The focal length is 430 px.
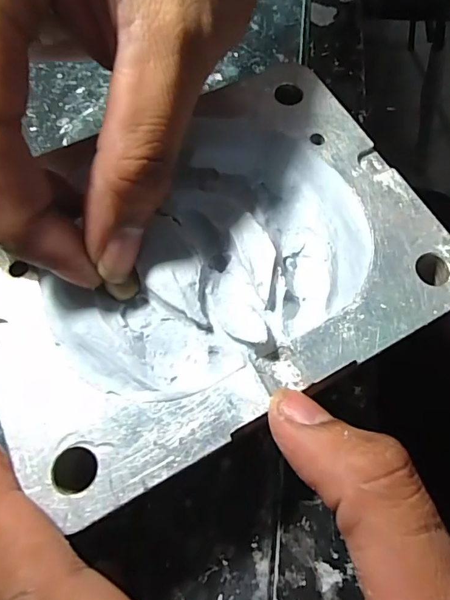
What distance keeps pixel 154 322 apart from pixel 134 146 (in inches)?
1.93

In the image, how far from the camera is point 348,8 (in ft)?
0.79

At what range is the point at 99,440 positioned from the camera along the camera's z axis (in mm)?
114

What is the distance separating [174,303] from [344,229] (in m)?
0.06

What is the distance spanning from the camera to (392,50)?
1.31m

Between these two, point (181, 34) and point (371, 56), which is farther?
point (371, 56)

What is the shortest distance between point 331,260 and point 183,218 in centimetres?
4.8

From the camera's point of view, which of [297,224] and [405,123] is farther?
[405,123]

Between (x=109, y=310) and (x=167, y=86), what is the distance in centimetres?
6.1

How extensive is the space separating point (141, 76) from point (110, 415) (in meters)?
0.09

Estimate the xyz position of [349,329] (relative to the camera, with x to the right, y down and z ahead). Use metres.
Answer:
(0.036, 0.008, 0.124)

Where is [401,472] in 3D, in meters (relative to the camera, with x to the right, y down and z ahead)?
(0.037, 0.036, 0.093)

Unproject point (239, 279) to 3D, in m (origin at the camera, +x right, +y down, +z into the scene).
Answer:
(0.005, -0.007, 0.130)

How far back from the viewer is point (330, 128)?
0.15 metres

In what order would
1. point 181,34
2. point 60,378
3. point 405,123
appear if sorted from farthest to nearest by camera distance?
1. point 405,123
2. point 60,378
3. point 181,34

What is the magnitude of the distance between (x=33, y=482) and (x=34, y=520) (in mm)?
12

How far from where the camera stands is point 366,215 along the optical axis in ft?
0.45

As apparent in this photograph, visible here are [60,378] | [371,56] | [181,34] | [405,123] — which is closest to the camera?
[181,34]

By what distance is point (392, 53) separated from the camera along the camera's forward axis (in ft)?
4.32

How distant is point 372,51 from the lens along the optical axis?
51.48 inches

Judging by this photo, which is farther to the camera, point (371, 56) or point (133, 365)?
point (371, 56)

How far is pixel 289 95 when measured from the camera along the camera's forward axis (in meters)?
0.15

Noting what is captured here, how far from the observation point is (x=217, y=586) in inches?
5.36
